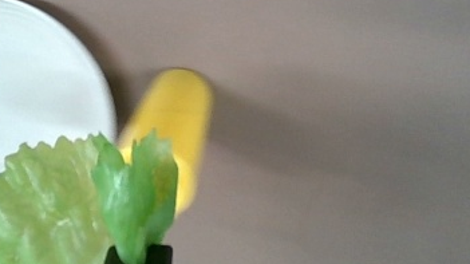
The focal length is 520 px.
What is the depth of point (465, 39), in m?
0.359
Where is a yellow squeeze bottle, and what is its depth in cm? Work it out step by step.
Pixel: (174, 107)
Endpoints: (124, 129), (204, 146)
Size in pixels = √((204 − 124)² + (146 − 129)²) = 82 px
Actual size ≈ 5.4 cm
Depth = focal length × actual size / size in pixels = 520 × 5.4 / 82 = 34.2 cm
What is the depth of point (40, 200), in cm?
17.3
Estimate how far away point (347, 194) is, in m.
0.419
